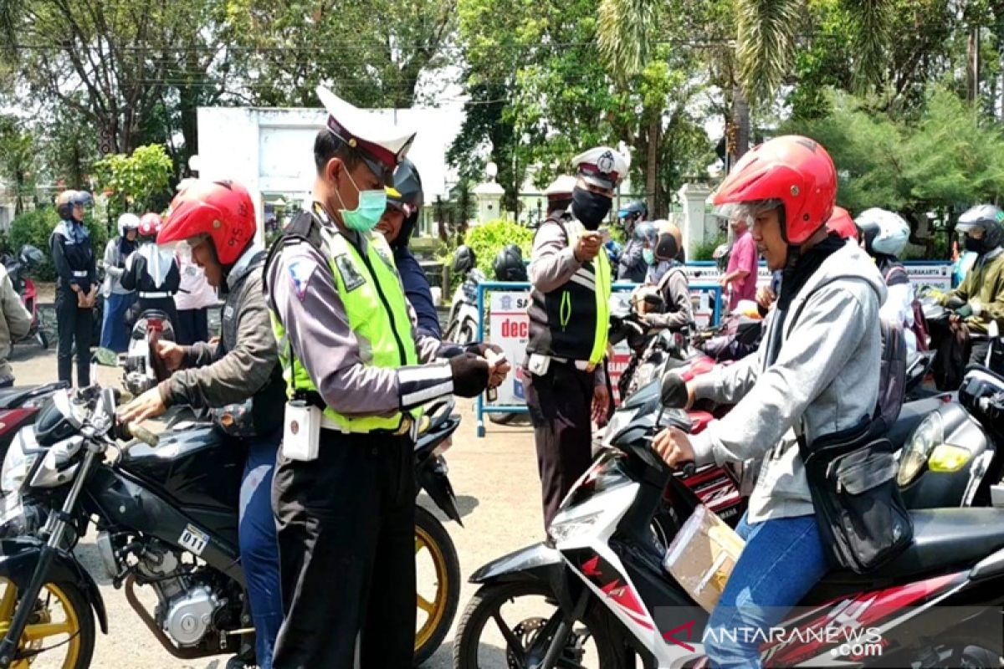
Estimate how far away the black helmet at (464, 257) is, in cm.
996.1
